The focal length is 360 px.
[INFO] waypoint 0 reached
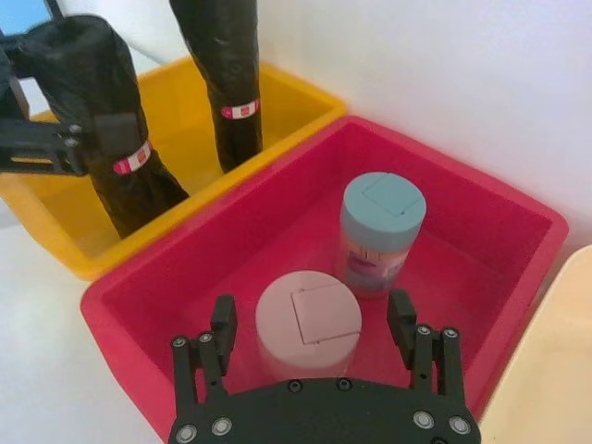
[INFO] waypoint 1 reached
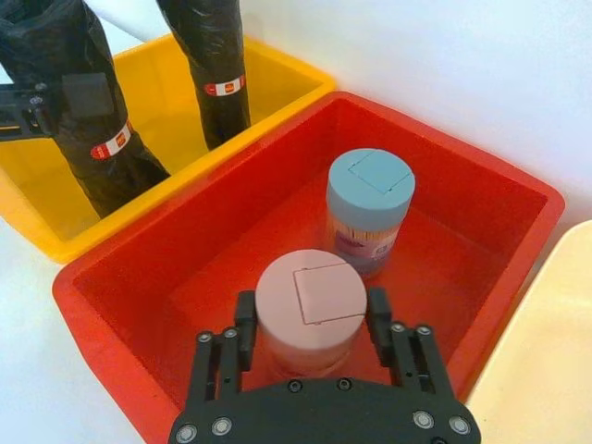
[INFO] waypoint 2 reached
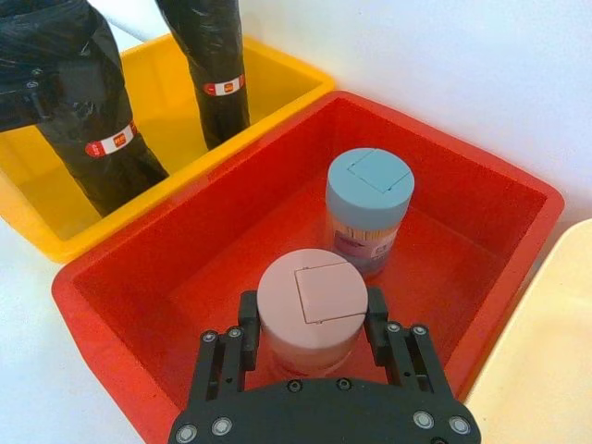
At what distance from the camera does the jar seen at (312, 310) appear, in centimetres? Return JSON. {"result_cm": 14.4}
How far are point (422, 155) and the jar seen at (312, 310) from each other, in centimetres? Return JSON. {"result_cm": 16.5}
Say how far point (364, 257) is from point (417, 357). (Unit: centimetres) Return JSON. {"result_cm": 10.3}
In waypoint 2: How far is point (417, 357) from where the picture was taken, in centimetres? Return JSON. {"result_cm": 12.9}
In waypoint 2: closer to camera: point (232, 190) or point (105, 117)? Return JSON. {"result": "point (105, 117)"}
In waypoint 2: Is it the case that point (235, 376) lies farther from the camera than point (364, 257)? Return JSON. {"result": false}
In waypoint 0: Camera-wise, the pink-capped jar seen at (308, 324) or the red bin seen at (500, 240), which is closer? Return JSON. {"result": "pink-capped jar"}
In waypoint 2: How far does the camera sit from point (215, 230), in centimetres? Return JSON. {"result_cm": 24.9}
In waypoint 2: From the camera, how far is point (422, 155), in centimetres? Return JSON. {"result_cm": 26.1}
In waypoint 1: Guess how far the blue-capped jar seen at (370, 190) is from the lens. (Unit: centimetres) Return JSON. {"result_cm": 20.0}
